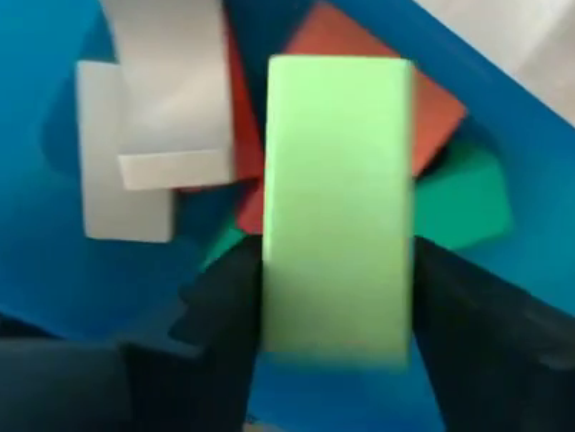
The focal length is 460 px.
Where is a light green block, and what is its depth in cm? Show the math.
Position in the image: (339, 205)
Opposite edges: (335, 364), (341, 56)
Apparent span = sqrt((341 - 335)^2 + (364 - 56)^2) = 308 px
True span ≈ 5.9 cm
Distance = focal length * true span / apparent span = 460 * 5.9 / 308 = 8.8 cm
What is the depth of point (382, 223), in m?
0.089
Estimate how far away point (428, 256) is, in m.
0.091
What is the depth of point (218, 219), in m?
0.173
